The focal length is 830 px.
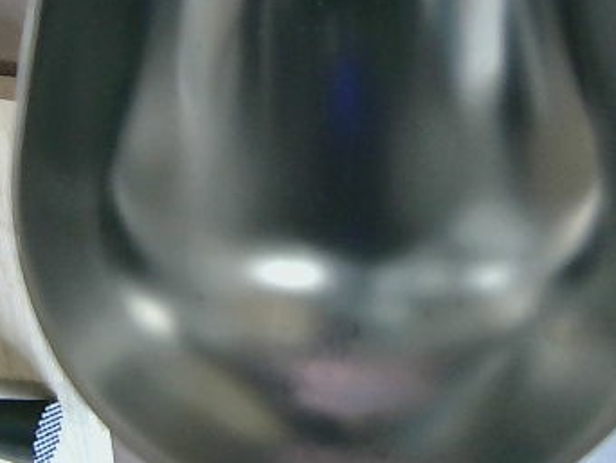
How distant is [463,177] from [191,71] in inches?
1.66

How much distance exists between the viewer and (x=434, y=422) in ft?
0.392

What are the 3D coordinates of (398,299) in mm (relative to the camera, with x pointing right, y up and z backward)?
(13, -10, -119)

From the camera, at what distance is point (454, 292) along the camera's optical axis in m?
0.120

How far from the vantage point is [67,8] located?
0.407 ft

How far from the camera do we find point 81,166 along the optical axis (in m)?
0.124

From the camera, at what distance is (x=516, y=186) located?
0.122m

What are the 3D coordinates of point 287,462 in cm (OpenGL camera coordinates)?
(-0.3, -3.2, -11.9)

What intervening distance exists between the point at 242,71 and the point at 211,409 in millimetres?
49

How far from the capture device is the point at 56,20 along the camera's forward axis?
0.409 feet

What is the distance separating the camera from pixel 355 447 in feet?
0.388

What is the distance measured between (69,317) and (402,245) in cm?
5.2

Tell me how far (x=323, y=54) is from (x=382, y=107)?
1.1cm

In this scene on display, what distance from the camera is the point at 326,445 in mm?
118

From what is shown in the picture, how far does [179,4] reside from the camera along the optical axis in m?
0.119

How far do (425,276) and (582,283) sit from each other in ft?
0.080

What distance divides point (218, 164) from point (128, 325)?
27 mm

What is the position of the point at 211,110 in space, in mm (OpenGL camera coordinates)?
(-14, 17, -119)
